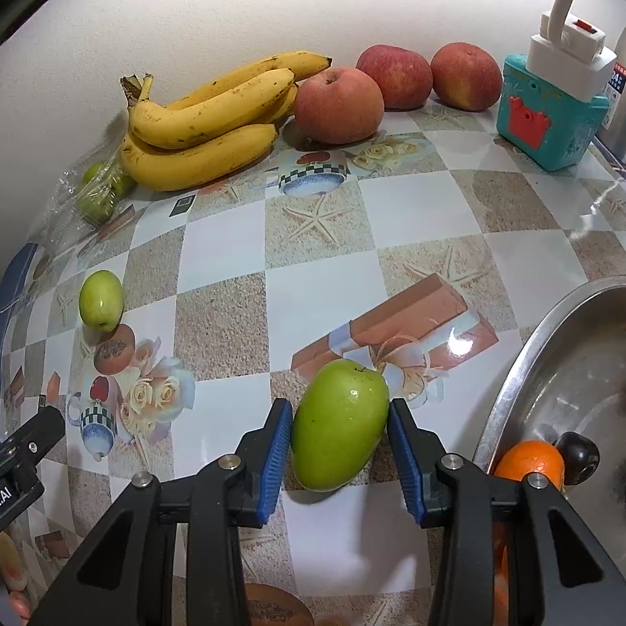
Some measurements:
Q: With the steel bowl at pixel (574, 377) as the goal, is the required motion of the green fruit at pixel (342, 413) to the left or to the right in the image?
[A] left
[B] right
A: B
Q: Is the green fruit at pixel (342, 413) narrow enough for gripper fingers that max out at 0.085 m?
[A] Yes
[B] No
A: A
